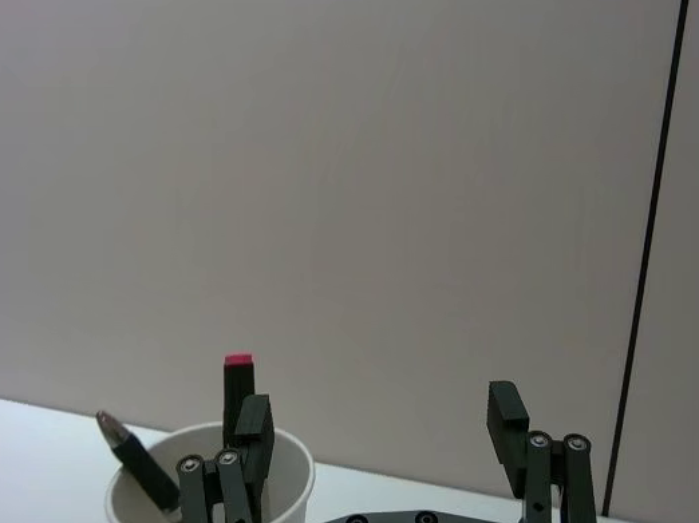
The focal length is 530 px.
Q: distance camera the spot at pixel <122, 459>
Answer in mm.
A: roughly 225 mm
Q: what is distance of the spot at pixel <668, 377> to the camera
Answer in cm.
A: roughly 33.5 cm
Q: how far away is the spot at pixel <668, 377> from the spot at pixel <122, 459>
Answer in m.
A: roughly 0.322 m
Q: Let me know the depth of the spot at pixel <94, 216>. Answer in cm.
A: roughly 44.1 cm
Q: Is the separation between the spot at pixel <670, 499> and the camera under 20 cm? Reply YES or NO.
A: NO
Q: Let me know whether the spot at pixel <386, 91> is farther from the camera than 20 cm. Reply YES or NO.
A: YES
